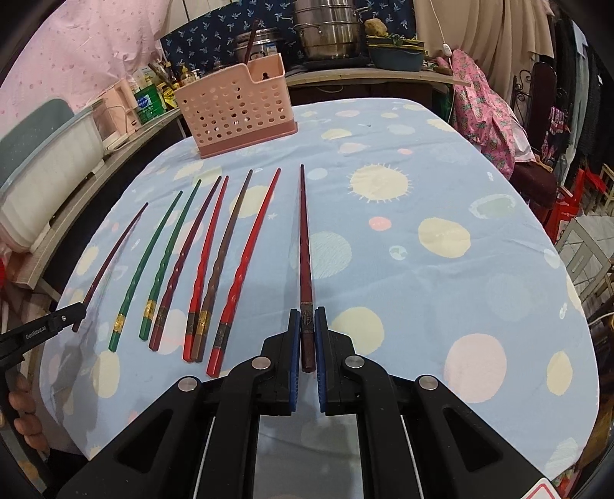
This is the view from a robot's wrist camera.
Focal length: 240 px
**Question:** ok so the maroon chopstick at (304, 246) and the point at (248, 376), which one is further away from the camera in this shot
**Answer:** The maroon chopstick at (304, 246).

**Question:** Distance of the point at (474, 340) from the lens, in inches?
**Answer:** Approximately 4.7 in.

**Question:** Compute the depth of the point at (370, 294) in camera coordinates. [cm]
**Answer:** Approximately 15.7 cm.

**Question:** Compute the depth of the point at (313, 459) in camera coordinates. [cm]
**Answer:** Approximately 9.6 cm.

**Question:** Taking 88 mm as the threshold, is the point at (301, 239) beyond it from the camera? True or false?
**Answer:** True.

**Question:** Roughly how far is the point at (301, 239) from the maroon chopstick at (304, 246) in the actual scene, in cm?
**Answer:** Approximately 1.0 cm.

